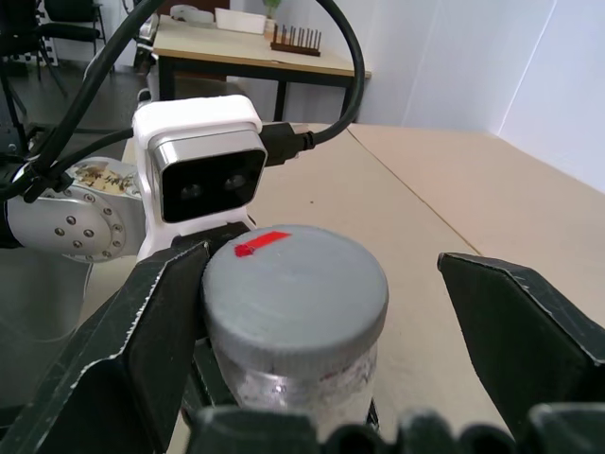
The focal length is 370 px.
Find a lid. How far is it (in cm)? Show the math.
Pixel: (294, 285)
Edge pixels: (203, 296), (386, 304)
Span in the image = sqrt((386 - 203)^2 + (304 - 296)^2) = 183 px
Physical span ≈ 4.3 cm
Distance = focal length * physical span / span in the image = 370 * 4.3 / 183 = 8.7 cm
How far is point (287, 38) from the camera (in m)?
1.328
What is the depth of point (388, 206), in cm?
48.2
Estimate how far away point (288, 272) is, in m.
0.093
